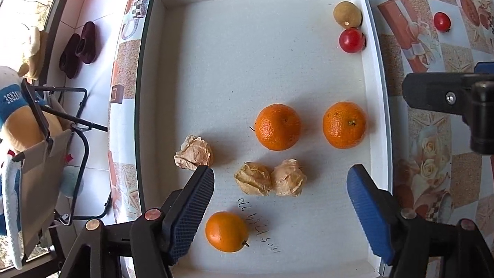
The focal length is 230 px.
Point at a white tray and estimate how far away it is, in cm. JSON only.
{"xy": [229, 46], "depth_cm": 19.5}
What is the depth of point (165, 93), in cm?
18.9
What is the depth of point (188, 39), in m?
0.195
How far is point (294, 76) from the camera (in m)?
0.192
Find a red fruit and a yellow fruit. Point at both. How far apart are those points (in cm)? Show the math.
Red fruit: pixel (351, 41), depth ≈ 18.1 cm
Yellow fruit: pixel (227, 233), depth ≈ 14.9 cm
Gap in the image plane ≈ 18.2 cm
Depth gap = 18.1 − 14.9 = 3.2 cm
Straight-line distance = √(gap in the image plane² + depth gap²) = √(18.2² + 3.2²) = 18.5 cm
